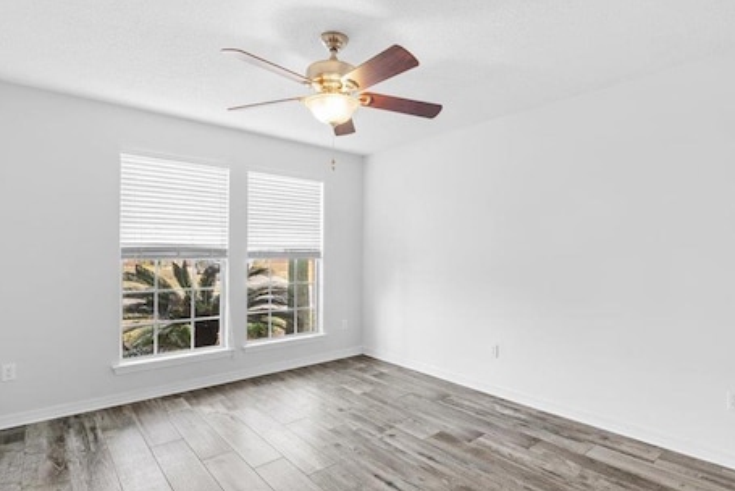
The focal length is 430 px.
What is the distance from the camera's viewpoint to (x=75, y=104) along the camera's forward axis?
370 cm

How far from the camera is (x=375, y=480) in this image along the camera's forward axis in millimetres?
2537

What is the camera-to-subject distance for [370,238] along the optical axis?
5.54m

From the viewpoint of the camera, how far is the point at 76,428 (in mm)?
3343

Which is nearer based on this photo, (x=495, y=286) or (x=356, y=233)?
(x=495, y=286)

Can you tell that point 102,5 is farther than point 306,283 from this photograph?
No

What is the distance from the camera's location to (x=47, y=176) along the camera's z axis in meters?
3.58

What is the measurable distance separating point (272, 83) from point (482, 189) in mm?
2154

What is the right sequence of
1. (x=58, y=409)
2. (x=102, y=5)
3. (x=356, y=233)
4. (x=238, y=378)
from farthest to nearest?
1. (x=356, y=233)
2. (x=238, y=378)
3. (x=58, y=409)
4. (x=102, y=5)

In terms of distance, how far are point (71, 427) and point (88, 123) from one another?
2455 mm

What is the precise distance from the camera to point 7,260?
341cm

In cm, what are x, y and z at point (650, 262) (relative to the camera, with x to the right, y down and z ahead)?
(203, 12, 296)

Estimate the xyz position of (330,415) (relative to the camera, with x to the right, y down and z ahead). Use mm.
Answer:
(-296, 1408, 3527)

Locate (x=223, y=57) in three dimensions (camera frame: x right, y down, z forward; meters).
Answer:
(-0.93, -1.23, 2.87)

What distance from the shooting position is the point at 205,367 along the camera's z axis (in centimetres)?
434

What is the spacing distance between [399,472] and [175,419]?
6.43 feet

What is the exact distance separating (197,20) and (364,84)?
3.24 ft

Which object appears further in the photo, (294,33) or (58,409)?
(58,409)

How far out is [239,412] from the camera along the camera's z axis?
364 centimetres

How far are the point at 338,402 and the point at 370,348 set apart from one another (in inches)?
68.0

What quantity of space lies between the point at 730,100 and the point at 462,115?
6.51 feet

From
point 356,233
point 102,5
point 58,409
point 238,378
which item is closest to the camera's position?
point 102,5

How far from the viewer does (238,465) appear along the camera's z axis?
2.75 metres
